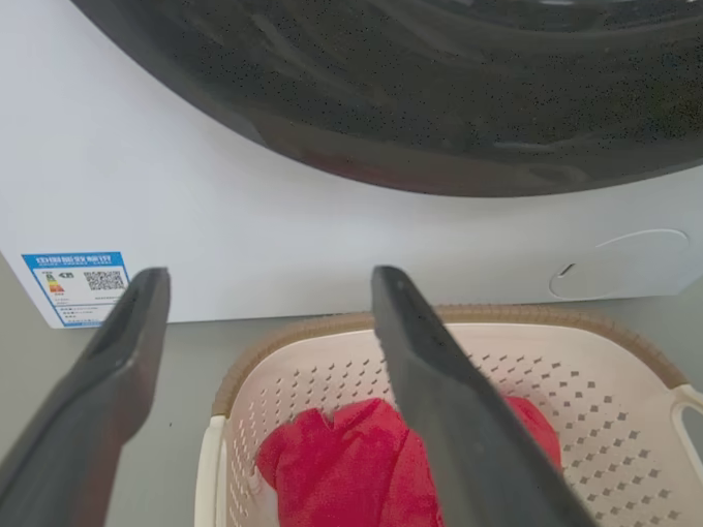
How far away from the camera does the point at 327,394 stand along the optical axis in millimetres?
404

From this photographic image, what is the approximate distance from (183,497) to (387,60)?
1.159ft

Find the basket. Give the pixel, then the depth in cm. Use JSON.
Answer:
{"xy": [611, 386], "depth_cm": 38.0}

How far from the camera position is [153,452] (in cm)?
41.0

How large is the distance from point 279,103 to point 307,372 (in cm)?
20.3

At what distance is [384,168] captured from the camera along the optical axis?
0.272 metres

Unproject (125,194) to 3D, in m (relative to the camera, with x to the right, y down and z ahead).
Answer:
(-0.147, -0.045, 0.314)

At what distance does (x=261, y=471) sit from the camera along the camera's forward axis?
0.405 meters

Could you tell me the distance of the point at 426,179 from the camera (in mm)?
281

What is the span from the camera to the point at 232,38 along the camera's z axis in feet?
0.694

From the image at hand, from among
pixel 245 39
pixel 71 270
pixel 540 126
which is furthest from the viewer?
pixel 71 270

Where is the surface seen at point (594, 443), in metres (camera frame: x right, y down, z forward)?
(0.175, 0.131, 0.398)

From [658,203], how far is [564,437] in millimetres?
195

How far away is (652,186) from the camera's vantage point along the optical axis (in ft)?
1.315

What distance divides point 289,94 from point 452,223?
19.9 centimetres

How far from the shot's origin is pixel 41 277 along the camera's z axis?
0.377 meters

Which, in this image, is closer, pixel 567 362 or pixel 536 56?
pixel 536 56
